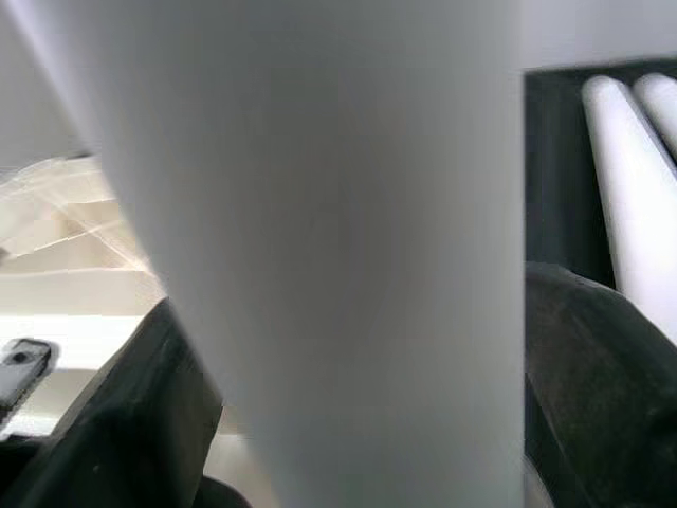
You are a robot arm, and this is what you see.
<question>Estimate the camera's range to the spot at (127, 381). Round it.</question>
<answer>6 cm</answer>
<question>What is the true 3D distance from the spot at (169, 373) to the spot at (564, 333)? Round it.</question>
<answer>6 cm</answer>
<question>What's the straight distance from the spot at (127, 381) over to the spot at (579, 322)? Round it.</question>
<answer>7 cm</answer>
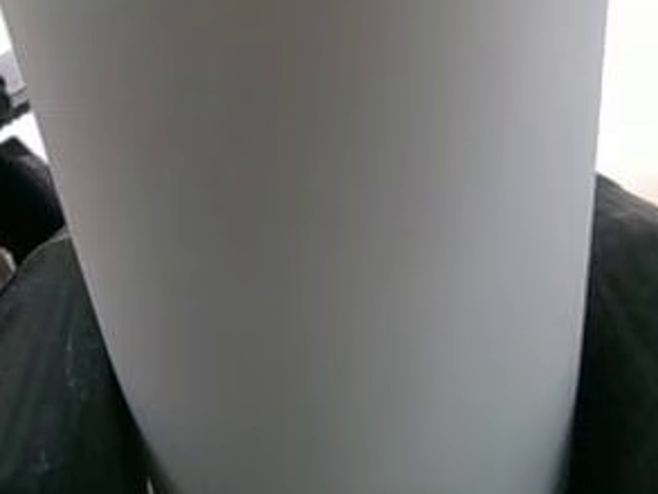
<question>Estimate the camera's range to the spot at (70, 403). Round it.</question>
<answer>6 cm</answer>
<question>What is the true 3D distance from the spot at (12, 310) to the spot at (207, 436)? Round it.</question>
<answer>2 cm</answer>
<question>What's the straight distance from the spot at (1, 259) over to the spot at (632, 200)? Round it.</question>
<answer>13 cm</answer>
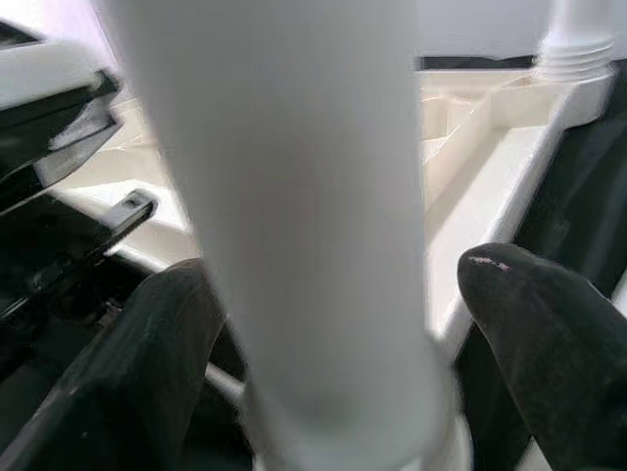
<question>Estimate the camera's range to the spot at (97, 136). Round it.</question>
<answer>11 cm</answer>
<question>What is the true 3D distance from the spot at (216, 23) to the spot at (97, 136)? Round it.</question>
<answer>8 cm</answer>
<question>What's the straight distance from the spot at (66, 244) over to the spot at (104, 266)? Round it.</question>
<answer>2 cm</answer>
